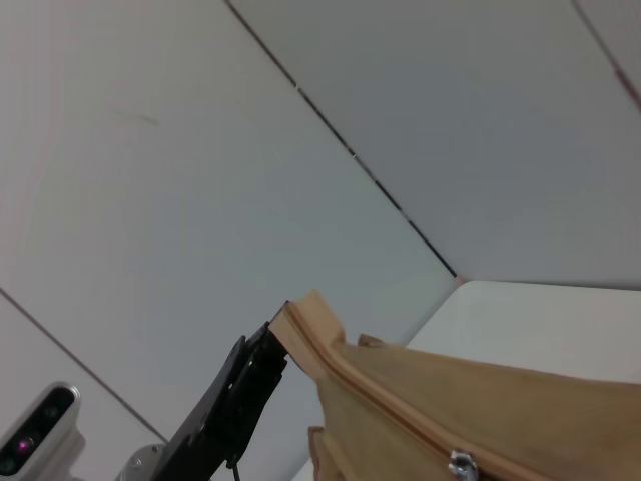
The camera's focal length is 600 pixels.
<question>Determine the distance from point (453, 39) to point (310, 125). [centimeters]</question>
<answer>Roughly 27.7 centimeters in a straight line.</answer>
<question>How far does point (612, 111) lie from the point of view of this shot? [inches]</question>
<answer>About 17.6 inches.</answer>
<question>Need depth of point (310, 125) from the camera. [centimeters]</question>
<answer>About 75.5 centimeters.</answer>
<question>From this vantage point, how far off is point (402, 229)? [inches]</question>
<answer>Estimated at 31.3 inches.</answer>
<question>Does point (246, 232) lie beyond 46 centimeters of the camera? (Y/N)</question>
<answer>Y</answer>
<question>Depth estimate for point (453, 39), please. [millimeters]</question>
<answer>Looks like 509 millimeters.</answer>
